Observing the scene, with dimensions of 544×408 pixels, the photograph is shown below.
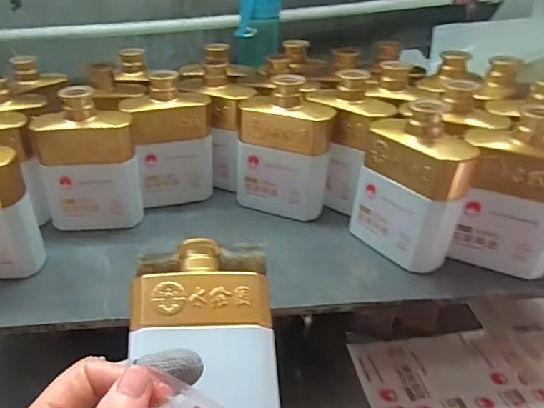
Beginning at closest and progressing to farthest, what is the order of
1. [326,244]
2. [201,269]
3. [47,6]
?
[201,269]
[326,244]
[47,6]

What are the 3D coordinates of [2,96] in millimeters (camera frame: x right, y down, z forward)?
(-328, -131, 532)

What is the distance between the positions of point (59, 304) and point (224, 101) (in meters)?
0.323

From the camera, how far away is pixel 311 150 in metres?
0.556

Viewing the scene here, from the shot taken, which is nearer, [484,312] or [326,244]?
[326,244]

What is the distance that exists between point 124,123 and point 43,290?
0.674 feet

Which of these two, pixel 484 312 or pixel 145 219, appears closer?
pixel 145 219

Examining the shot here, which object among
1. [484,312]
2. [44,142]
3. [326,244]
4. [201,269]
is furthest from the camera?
[484,312]

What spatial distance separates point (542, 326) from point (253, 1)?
2.001 ft

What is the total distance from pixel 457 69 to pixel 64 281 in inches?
22.43

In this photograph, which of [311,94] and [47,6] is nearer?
[311,94]

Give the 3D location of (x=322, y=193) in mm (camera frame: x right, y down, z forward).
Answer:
(61, -11, 611)

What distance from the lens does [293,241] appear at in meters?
0.580

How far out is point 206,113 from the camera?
0.582 m

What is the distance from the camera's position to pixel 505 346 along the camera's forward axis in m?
0.607

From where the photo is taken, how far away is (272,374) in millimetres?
342

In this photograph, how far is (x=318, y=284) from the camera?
20.11 inches

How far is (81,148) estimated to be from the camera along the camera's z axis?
20.14 inches

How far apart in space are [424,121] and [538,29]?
73.7 cm

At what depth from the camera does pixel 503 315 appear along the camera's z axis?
2.137 feet

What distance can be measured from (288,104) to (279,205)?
12.7 cm

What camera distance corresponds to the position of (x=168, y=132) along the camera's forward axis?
0.572m

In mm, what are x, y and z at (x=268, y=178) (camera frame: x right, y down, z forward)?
(-7, -31, 589)
